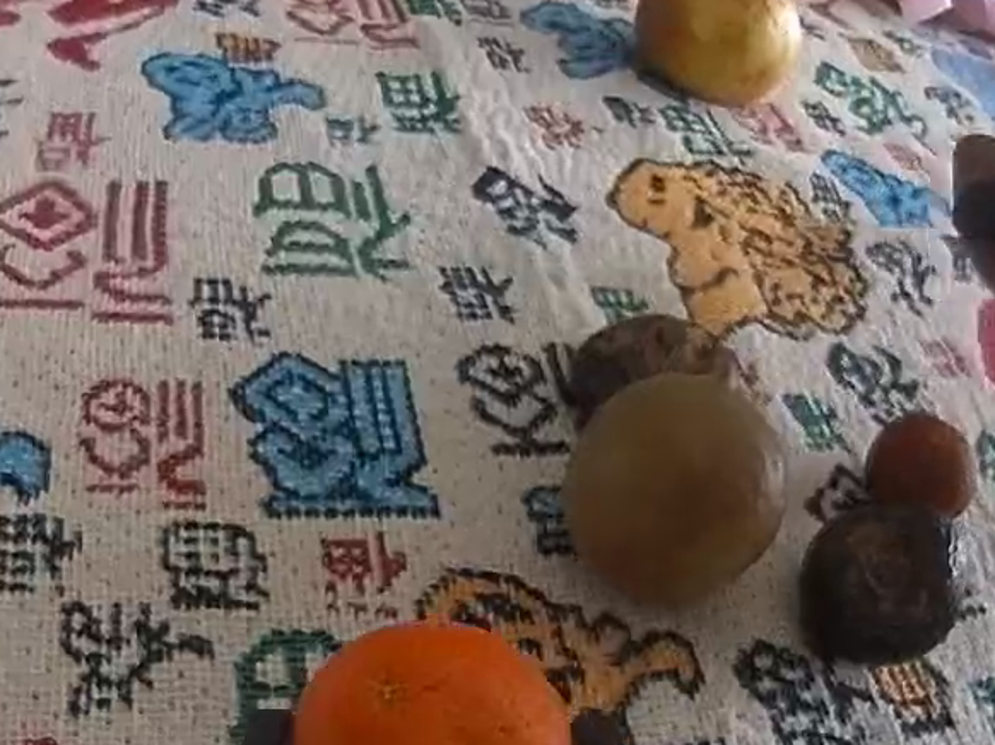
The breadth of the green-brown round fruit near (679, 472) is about 5.0 cm.
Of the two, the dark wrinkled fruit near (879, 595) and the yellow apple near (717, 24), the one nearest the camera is the dark wrinkled fruit.
